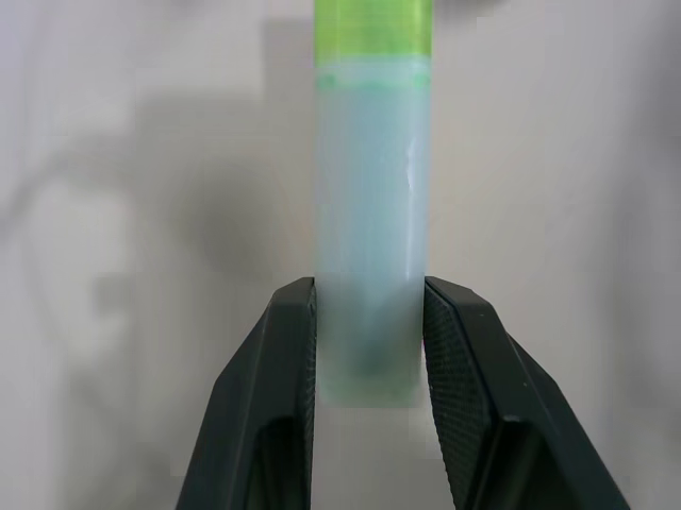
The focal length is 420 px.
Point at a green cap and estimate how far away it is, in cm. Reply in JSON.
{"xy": [351, 27], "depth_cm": 8.3}
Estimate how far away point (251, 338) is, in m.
0.074
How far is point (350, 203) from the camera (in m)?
0.087
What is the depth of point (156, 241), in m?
0.139
